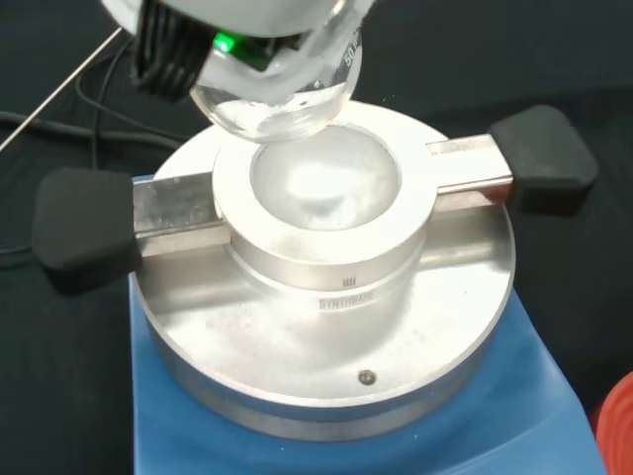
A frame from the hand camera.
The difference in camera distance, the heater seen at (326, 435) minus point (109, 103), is -0.20 m.
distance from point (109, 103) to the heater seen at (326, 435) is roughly 0.29 m
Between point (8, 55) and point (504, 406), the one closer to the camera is point (504, 406).
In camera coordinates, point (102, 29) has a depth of 0.45 m.
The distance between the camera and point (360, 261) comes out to 0.19 m.
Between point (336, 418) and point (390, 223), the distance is 0.07 m.
